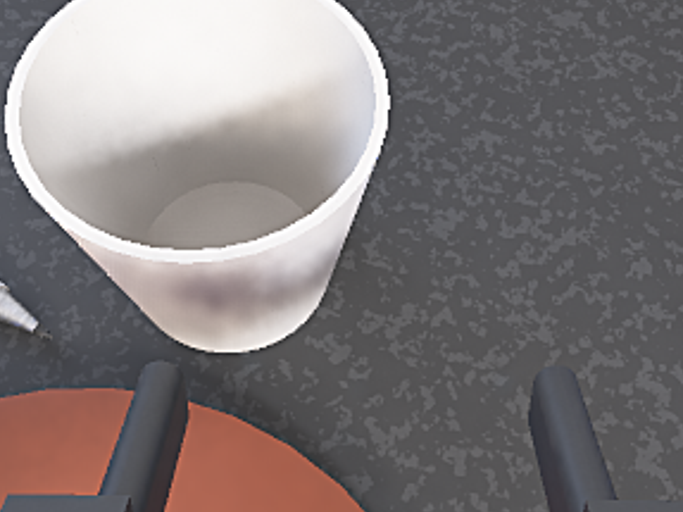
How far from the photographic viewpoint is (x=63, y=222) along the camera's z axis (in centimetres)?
18.7

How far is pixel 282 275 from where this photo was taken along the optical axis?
205mm

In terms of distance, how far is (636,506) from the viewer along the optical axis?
0.416 feet

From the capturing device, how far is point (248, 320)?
0.750 ft

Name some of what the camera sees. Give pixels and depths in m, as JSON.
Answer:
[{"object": "cup", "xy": [203, 141], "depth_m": 0.268}]

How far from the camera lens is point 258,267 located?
0.633ft

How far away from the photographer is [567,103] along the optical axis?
1.006ft

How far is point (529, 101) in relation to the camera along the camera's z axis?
1.007 ft
